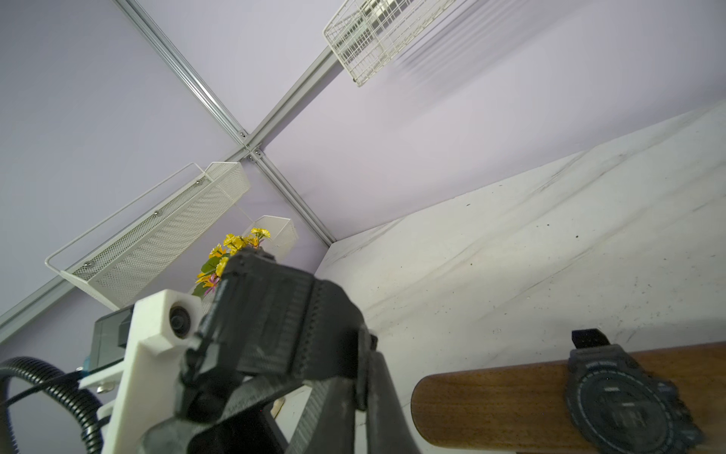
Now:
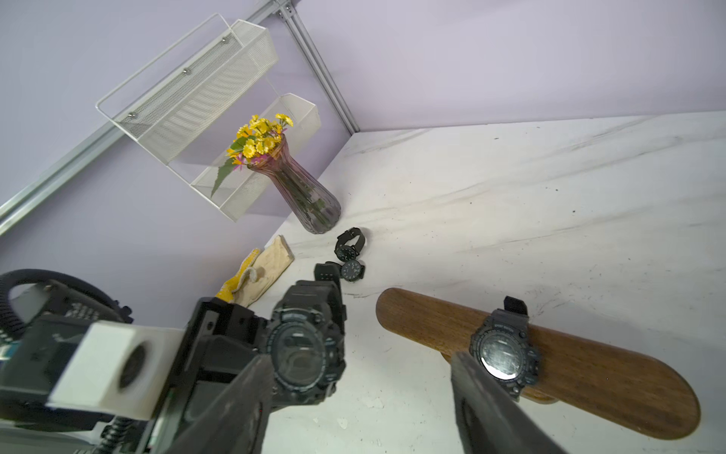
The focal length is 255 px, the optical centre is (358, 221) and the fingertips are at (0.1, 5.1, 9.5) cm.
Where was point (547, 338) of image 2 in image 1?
[662, 361]
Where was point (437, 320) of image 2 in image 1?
[503, 398]
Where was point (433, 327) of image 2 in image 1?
[502, 412]
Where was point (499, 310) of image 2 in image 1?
[576, 350]
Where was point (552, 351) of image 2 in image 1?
[683, 378]
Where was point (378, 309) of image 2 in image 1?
[416, 416]
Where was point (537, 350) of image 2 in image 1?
[665, 382]
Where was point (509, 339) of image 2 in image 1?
[619, 380]
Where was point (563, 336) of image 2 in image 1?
[683, 351]
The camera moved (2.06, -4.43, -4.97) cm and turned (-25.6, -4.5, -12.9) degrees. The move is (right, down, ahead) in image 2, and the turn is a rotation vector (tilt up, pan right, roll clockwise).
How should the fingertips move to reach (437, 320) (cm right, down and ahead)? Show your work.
Same point in image 1: (503, 398)
Lens distortion: small, but non-square pixels can throw off triangulation
Depth: about 27.3 cm
Right of the camera: about 8.5 cm
Down from the camera: about 9.8 cm
From the fingertips = (right, down, depth) - fingertips = (8.5, 9.8, 27.3) - (0.1, 5.1, 9.5) = (8.4, 4.7, 17.8) cm
Would the fingertips close on that exact spot? no
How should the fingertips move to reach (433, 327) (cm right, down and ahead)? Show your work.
Same point in image 1: (502, 412)
Lens distortion: small, but non-square pixels can throw off triangulation
Depth: about 27.3 cm
Right of the camera: about 8.0 cm
Down from the camera: about 10.6 cm
From the fingertips = (right, down, depth) - fingertips = (8.0, 10.6, 27.3) - (0.1, 5.1, 9.5) = (7.9, 5.5, 17.8) cm
Would the fingertips close on that exact spot? no
